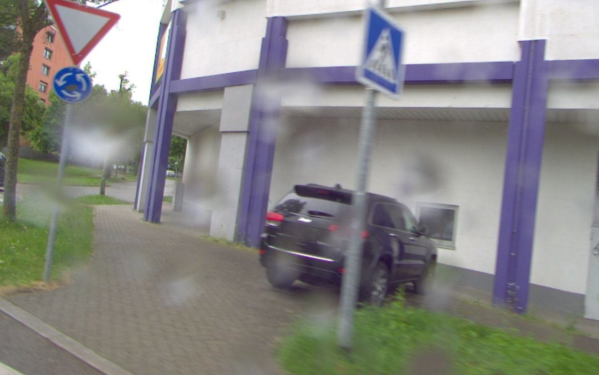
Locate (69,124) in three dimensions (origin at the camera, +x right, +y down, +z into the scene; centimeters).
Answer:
(-2257, -599, 5016)

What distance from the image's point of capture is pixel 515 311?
9.46 m

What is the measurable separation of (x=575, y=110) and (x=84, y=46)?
919 cm

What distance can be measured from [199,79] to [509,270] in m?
10.7

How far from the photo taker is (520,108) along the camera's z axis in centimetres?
985

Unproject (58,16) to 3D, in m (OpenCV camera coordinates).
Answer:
(-2.80, -1.93, 5.98)

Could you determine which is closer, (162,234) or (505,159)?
(505,159)

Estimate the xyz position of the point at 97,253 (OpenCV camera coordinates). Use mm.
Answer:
(-3574, 1135, 8941)

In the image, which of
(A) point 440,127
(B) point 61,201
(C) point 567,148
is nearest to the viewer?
(C) point 567,148

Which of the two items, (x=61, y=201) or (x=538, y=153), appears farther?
(x=61, y=201)

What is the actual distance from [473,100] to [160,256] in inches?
296

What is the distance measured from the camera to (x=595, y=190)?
35.5 ft

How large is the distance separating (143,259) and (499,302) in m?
7.09

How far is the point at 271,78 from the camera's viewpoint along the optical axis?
1338 centimetres

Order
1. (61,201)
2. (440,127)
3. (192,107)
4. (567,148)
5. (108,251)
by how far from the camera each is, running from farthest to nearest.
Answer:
(61,201)
(192,107)
(440,127)
(567,148)
(108,251)

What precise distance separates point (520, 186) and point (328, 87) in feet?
18.4

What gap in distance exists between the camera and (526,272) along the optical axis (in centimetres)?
946

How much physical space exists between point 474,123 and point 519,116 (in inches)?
105

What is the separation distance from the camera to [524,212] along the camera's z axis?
9.62 m

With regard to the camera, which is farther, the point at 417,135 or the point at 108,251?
the point at 417,135

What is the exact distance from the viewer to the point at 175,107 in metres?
16.9

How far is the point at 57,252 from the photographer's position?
770 cm

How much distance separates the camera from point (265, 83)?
13.5m
